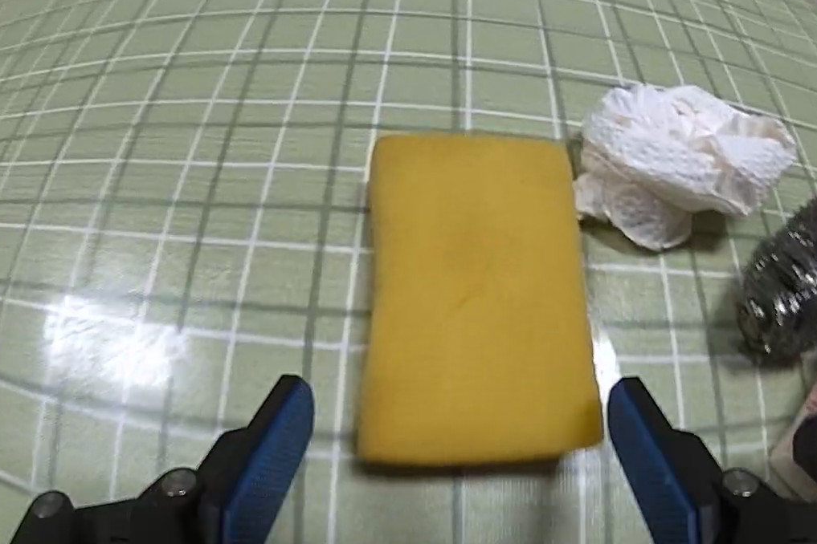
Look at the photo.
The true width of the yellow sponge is 5.9 centimeters.
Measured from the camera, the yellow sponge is 13.0 centimeters away.
